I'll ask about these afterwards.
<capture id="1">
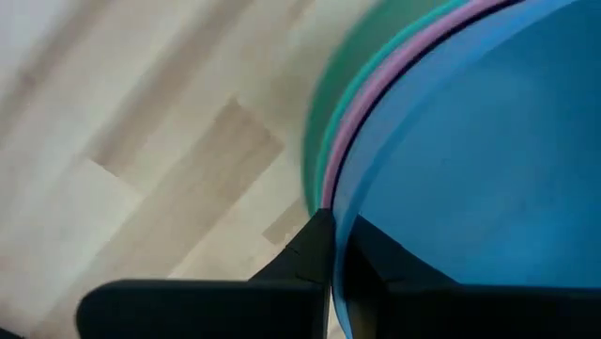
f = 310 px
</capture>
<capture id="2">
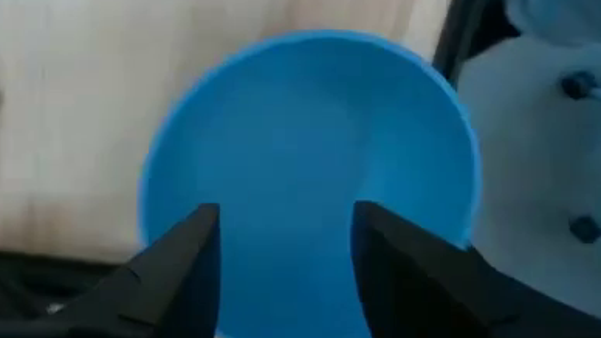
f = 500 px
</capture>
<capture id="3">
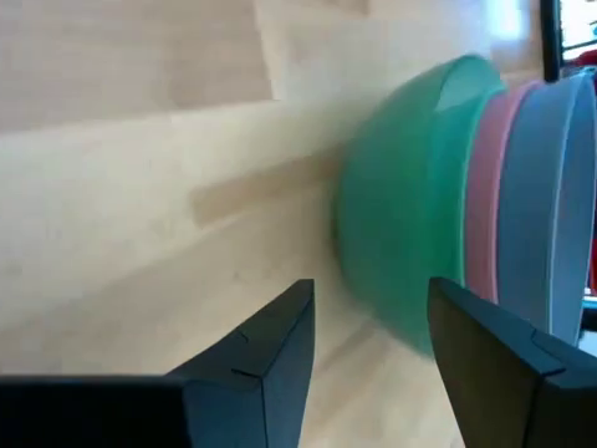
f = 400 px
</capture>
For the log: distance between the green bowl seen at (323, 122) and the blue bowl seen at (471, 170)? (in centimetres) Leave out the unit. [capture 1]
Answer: 9.3
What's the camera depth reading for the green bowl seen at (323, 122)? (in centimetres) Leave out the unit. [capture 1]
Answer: 19.3
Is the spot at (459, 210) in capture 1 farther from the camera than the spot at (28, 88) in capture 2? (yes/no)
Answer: no
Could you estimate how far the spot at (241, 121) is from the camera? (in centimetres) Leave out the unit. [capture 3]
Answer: 19.2
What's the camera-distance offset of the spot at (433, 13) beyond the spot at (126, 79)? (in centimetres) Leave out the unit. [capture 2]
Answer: 4.5
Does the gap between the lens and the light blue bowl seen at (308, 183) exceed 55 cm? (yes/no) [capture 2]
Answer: no
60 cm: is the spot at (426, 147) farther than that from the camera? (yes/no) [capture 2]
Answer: no
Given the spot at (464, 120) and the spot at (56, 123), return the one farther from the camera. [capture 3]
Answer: spot at (464, 120)
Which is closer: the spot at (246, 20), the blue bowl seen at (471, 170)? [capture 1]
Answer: blue bowl seen at (471, 170)
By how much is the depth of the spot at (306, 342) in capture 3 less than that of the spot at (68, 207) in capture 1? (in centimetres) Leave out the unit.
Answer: 9.6
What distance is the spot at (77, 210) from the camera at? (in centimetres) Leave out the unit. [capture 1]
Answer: 18.5
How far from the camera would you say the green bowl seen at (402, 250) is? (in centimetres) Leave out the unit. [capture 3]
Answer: 17.0
